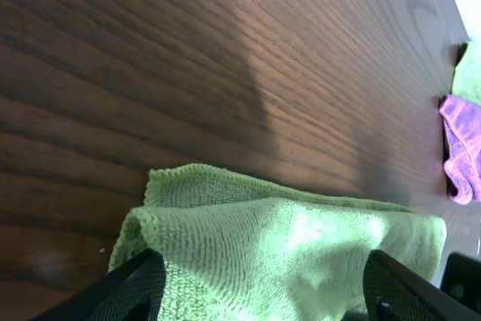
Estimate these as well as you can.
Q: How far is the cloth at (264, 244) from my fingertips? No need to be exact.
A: ~3 centimetres
